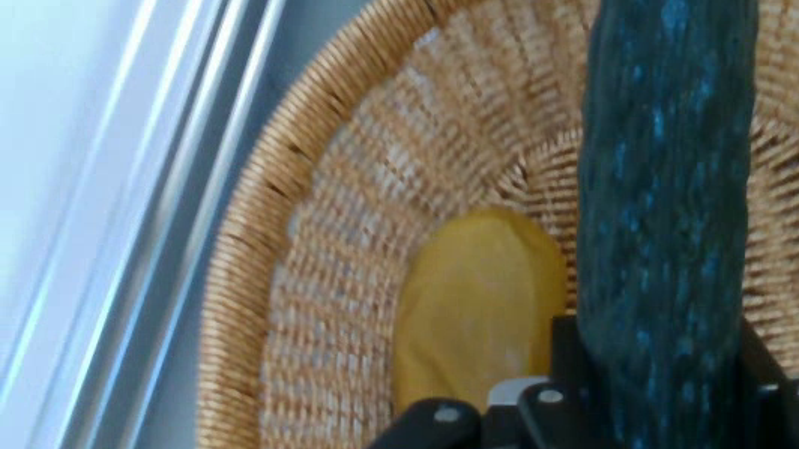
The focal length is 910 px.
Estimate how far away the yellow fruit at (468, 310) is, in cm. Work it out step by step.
Real span: about 5.1 cm
Edge pixels: (397, 310), (565, 310)
Apparent span = 565 - 397 = 168 px
Distance from the camera = focal length * real span / apparent span = 910 * 5.1 / 168 = 27.6 cm
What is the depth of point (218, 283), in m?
0.286
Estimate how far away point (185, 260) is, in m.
0.471
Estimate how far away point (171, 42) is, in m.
0.482
